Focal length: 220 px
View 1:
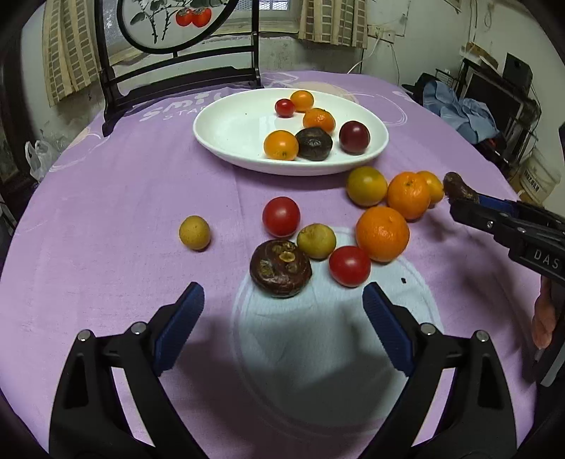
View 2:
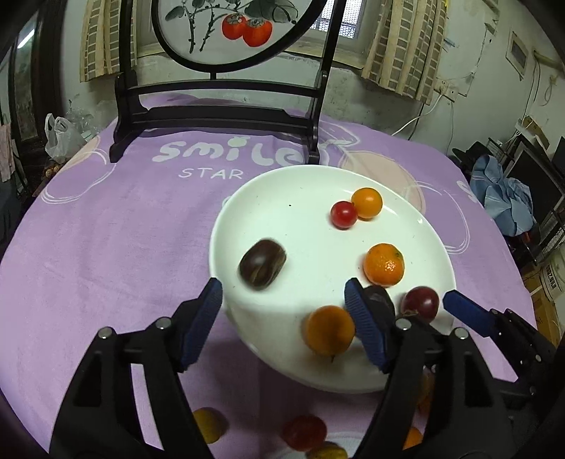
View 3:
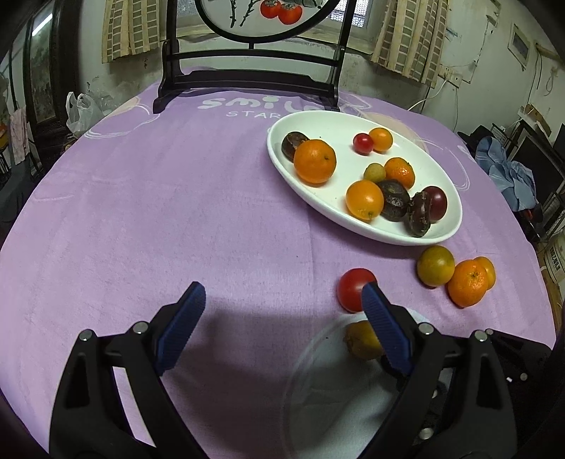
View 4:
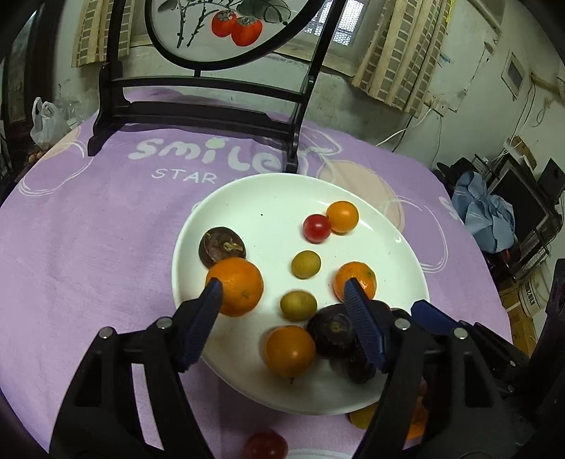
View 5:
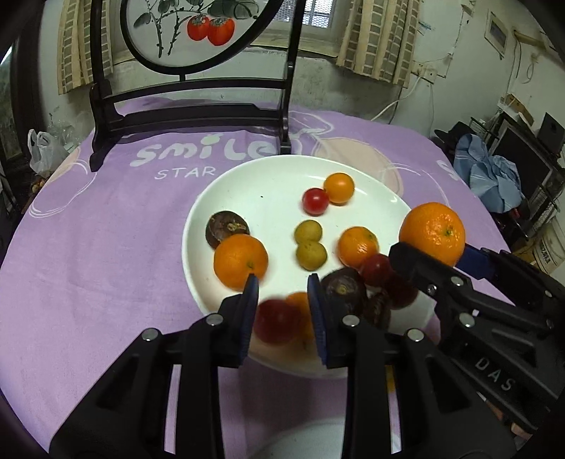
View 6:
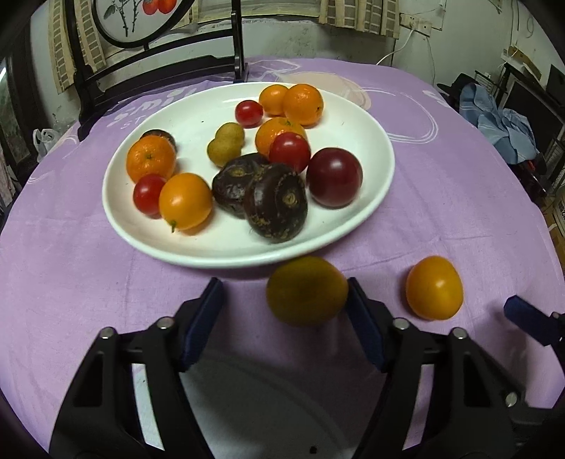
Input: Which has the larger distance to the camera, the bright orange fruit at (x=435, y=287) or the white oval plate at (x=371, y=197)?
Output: The white oval plate.
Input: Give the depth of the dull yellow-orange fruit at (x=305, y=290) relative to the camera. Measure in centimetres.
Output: 9.4 centimetres.
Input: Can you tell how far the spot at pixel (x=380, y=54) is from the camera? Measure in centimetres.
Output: 70.9 centimetres.
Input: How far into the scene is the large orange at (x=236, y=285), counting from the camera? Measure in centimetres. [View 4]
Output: 14.0 centimetres.
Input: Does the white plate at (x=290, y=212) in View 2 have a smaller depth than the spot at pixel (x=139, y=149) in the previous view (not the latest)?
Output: Yes.
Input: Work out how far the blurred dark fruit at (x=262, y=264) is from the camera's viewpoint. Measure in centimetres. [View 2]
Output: 15.7 centimetres.
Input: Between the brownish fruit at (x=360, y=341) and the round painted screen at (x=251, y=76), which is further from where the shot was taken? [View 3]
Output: The round painted screen.
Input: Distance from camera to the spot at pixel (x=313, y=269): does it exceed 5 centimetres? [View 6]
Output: Yes.
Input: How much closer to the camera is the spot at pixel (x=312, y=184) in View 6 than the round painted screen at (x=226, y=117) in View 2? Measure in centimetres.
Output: 19.0 centimetres.
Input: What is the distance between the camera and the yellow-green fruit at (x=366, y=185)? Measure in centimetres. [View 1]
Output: 18.1 centimetres.
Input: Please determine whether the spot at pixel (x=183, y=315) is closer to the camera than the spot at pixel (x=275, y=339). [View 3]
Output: Yes.
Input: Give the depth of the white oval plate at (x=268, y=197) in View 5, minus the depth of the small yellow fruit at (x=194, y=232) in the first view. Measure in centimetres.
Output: 10.6 centimetres.
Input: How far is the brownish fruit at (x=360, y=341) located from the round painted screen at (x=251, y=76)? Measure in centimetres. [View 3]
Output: 45.5 centimetres.
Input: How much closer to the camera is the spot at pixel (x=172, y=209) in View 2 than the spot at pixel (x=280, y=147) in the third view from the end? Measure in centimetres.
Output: 13.8 centimetres.
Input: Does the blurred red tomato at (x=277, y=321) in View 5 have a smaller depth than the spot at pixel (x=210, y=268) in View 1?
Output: Yes.
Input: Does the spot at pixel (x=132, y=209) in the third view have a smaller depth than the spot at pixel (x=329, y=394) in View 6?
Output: No.
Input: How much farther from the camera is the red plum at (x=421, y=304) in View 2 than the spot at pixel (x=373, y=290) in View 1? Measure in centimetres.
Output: 5.1 centimetres.
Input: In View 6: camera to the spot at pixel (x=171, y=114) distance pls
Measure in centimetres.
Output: 21.1 centimetres.
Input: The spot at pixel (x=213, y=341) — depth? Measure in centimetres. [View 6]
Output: 10.4 centimetres.
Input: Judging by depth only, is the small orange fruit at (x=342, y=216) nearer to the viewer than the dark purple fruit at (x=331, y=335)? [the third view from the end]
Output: No.
